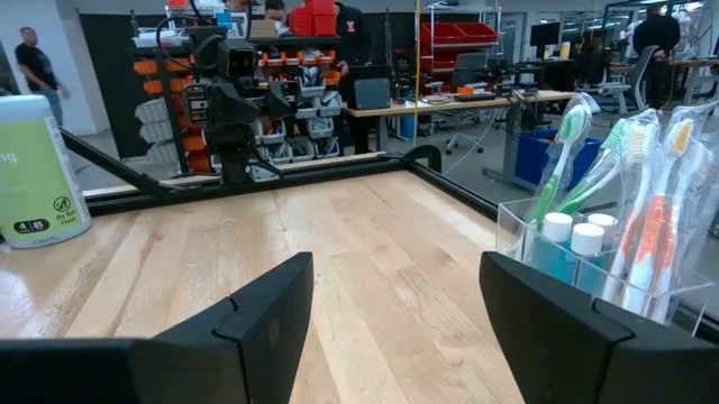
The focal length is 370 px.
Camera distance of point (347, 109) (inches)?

I'd say 91.8 in.

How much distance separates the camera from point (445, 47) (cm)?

Roughly 406.5 cm.

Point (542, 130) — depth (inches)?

It's about 125.3 in away.

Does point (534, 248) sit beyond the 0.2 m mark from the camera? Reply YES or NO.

YES

